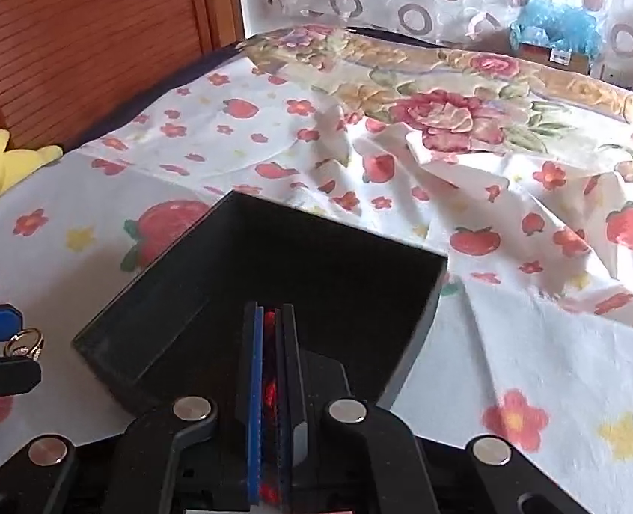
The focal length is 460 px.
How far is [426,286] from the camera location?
21.6 centimetres

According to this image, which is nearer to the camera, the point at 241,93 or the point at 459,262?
the point at 459,262

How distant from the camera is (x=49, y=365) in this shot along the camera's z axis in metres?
0.238

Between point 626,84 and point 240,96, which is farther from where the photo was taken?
point 626,84

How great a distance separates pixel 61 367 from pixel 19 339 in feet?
0.267

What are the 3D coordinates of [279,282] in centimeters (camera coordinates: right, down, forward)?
(-2.1, 1.5, 26.8)

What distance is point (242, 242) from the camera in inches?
10.45

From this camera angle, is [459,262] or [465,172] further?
[465,172]

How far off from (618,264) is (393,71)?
32.40 inches

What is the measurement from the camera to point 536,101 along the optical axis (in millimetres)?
996

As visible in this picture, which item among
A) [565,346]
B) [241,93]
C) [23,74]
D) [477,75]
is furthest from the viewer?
[477,75]

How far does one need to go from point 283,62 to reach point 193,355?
1.039 metres

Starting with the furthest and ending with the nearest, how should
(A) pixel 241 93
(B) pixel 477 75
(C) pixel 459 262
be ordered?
(B) pixel 477 75 → (A) pixel 241 93 → (C) pixel 459 262

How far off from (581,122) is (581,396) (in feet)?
3.086

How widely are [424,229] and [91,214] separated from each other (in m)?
0.507

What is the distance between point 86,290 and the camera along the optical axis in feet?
0.928

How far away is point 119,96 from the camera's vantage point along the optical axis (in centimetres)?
99.6

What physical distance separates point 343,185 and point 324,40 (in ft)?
2.323

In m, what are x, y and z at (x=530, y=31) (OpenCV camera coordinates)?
(0.886, -0.866, 1.541)

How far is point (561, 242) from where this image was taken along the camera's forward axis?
57.4cm

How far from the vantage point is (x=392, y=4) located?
5.873 ft

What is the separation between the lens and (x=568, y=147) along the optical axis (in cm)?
85.6

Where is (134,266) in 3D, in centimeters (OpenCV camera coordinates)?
(-12.4, 0.8, 29.8)
